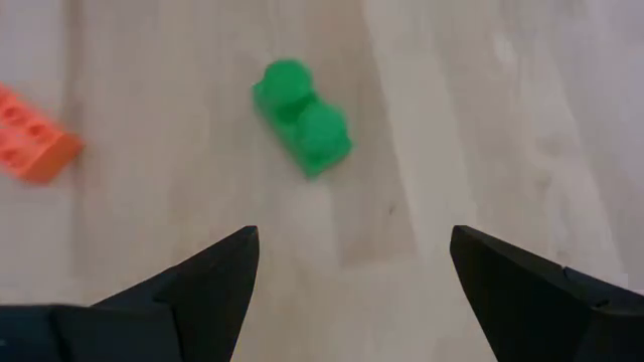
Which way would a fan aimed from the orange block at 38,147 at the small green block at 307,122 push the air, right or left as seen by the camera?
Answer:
right
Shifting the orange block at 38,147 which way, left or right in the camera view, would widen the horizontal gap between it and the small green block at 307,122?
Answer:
left
